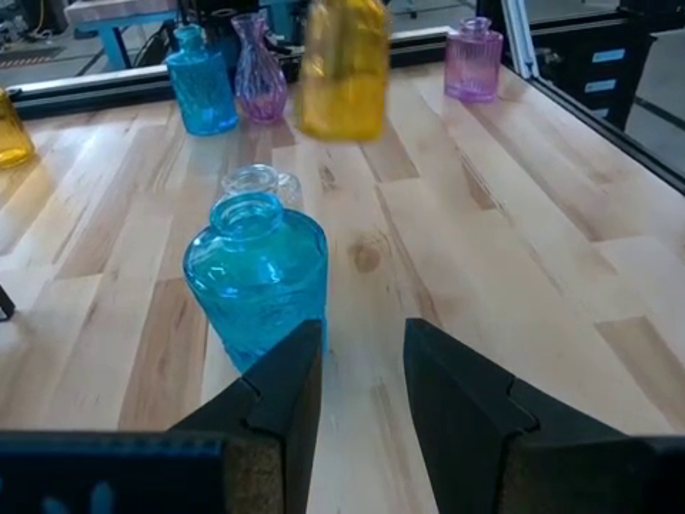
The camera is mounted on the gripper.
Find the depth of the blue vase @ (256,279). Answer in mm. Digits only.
203
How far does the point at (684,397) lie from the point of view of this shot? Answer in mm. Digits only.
230
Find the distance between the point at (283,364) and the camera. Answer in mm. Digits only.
78
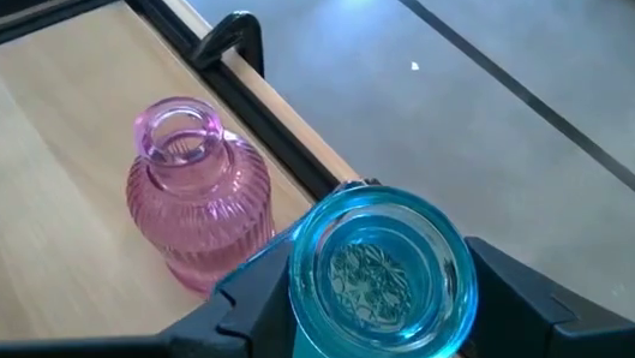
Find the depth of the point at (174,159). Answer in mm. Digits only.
136
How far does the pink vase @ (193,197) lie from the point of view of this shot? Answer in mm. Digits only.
155
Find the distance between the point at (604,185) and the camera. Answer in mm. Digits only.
1450
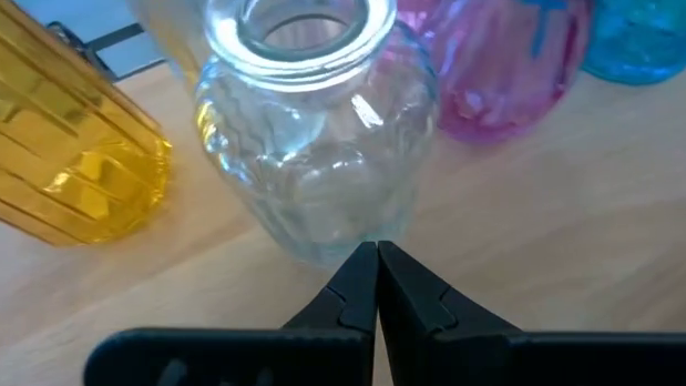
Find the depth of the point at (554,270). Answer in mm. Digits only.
139
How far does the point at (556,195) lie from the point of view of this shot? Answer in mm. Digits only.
151
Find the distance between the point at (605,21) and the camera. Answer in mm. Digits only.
154
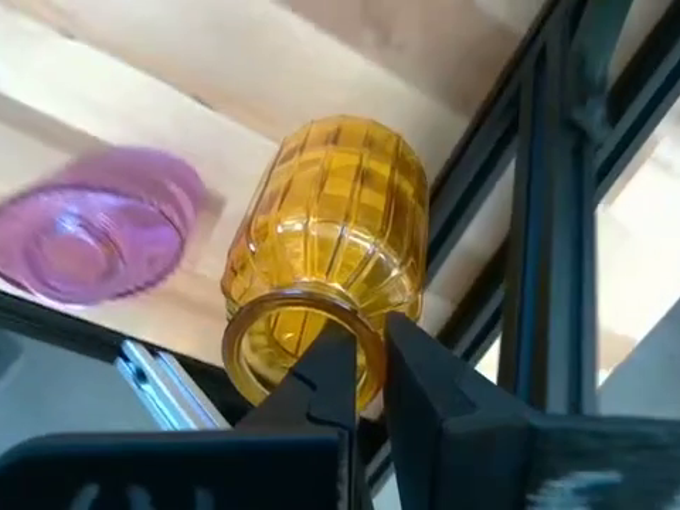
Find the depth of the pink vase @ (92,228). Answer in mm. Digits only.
154
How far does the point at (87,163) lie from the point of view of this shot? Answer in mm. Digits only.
208
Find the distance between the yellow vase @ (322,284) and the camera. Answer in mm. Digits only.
106
